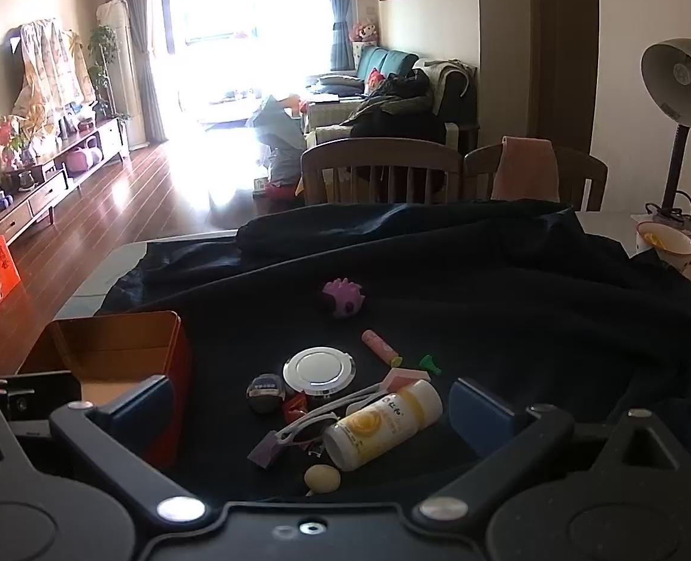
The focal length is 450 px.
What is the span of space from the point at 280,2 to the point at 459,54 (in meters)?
3.009

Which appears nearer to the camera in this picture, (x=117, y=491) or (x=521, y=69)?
(x=117, y=491)

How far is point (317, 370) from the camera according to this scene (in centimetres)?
46.1

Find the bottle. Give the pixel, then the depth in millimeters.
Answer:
[384, 429], 371 millimeters

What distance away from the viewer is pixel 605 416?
1.285ft

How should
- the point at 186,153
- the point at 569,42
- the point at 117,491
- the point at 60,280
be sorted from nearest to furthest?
the point at 117,491 → the point at 569,42 → the point at 60,280 → the point at 186,153

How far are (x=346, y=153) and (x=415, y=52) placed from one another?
246.9 cm

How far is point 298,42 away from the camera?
451.6cm

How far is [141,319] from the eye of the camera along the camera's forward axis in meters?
0.490

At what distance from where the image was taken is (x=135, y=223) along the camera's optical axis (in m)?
2.876

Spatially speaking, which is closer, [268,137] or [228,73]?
[268,137]

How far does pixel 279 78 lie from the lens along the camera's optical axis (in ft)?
15.251

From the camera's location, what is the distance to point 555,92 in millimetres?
2155

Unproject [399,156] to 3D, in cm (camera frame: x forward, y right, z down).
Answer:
(123.4, 15.6, -35.3)

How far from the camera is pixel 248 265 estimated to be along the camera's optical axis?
686mm

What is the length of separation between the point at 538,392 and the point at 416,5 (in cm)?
329.5

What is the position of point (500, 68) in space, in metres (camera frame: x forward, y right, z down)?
(2.065, 0.834, -1.110)

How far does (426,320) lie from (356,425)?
0.712ft
